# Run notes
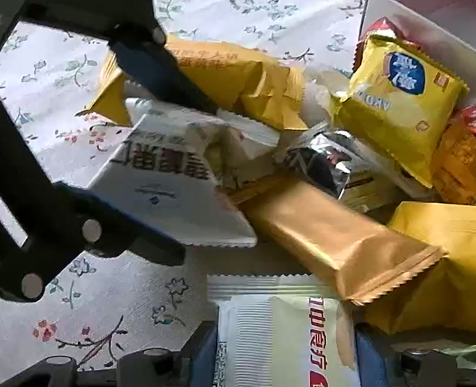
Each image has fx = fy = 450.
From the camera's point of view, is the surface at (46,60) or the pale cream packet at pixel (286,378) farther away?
the surface at (46,60)
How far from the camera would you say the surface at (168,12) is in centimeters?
32.3 centimetres
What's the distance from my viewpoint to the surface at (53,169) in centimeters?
23.1 centimetres
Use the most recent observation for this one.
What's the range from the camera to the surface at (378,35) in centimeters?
23.2 centimetres
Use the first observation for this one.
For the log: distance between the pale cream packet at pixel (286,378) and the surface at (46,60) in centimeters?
27.0 centimetres
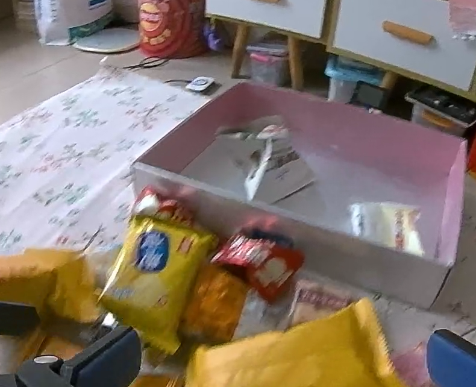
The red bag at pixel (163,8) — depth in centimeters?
136.5 centimetres
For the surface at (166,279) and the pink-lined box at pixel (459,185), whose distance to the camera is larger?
the pink-lined box at pixel (459,185)
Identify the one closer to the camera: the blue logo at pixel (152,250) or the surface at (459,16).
the blue logo at pixel (152,250)
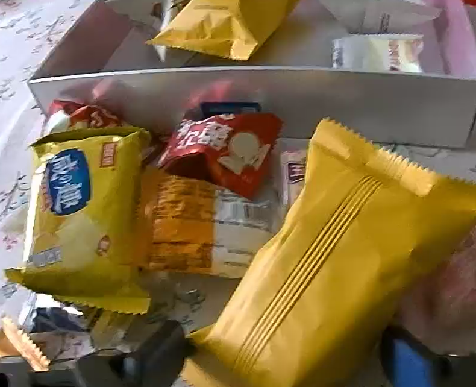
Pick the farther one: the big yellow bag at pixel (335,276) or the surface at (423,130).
the surface at (423,130)
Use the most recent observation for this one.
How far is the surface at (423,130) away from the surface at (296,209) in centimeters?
11.0 centimetres
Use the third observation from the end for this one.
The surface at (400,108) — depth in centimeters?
19.2 centimetres
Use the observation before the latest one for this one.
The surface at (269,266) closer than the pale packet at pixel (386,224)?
yes
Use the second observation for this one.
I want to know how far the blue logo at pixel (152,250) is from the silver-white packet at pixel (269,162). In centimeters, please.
13.1 centimetres
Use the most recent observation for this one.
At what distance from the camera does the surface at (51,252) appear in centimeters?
16.7 centimetres
